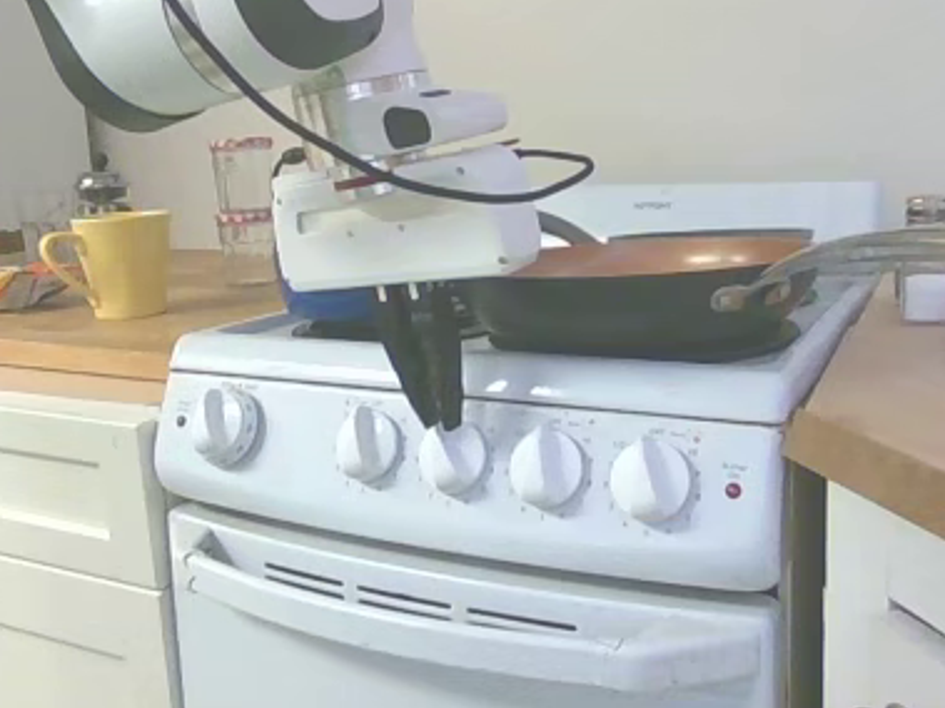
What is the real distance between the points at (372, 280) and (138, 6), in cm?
21.6
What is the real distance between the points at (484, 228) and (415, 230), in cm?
5.4
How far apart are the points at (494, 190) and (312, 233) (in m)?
0.15
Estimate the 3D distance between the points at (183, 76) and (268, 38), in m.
0.06
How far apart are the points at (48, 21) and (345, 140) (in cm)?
17.1
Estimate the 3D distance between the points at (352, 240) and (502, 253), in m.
0.12
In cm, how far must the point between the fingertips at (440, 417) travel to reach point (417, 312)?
7.6
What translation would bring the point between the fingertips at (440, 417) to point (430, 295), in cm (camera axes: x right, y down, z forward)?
-0.5, -8.1, -3.6
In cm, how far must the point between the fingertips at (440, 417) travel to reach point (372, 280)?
10.1
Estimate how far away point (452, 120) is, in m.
0.55
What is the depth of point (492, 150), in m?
0.57
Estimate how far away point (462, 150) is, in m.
0.55
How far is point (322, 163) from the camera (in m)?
0.59
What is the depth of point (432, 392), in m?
0.63
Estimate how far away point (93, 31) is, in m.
0.52
